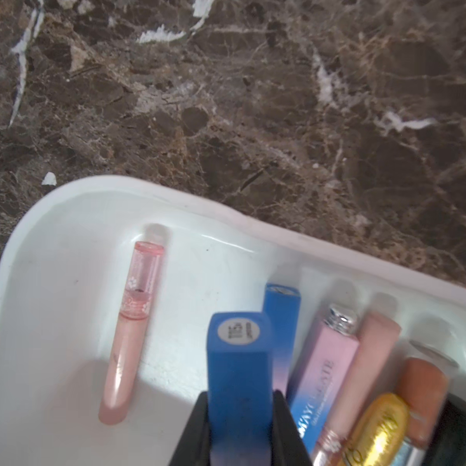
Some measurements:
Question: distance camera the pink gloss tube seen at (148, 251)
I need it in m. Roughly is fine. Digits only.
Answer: 0.15

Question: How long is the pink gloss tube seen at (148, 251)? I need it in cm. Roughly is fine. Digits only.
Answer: 11

